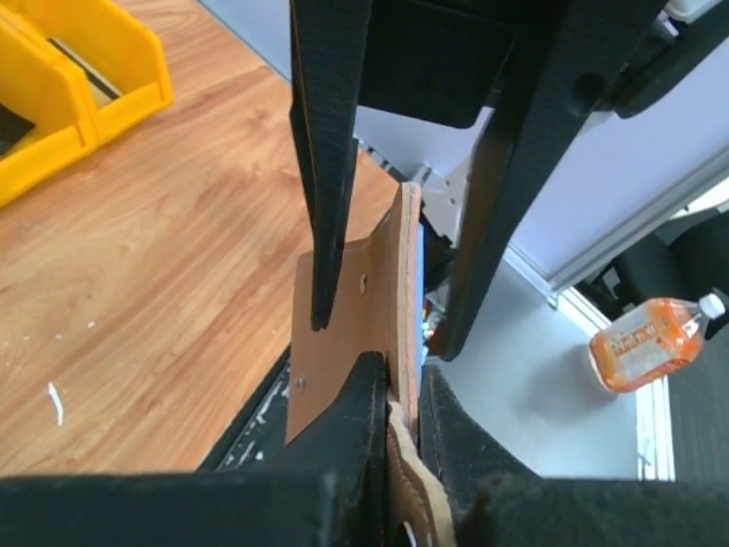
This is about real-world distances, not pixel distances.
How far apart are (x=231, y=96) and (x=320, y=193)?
0.657m

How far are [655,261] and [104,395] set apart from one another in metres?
2.419

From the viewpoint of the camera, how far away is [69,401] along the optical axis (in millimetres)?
439

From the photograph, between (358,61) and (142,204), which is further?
(142,204)

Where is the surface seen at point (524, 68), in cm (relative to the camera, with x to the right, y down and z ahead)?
(4.0, -5.1, 14.4)

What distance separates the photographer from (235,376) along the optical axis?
53.0 centimetres

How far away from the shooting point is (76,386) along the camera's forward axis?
0.449 m

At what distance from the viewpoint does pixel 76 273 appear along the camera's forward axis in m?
0.501

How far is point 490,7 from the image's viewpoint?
14.4cm

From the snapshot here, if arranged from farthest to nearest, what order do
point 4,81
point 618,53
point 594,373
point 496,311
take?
1. point 594,373
2. point 496,311
3. point 4,81
4. point 618,53

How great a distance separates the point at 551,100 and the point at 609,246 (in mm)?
808

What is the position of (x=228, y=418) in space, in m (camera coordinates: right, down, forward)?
(-0.115, 0.123, 0.502)

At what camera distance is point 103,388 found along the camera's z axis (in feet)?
1.507

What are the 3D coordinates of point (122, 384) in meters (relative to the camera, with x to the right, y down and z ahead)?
(-0.189, 0.087, 0.469)

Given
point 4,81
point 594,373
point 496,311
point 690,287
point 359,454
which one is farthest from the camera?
point 690,287

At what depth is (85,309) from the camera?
0.486 meters

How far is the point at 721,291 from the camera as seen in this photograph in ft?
7.374

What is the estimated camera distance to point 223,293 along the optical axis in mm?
573

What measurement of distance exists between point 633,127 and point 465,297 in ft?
2.415

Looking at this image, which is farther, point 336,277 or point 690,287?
point 690,287

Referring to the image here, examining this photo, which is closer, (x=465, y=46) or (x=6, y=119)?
(x=465, y=46)

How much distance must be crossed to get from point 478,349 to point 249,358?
1.081 feet

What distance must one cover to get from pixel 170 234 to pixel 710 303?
2.305ft
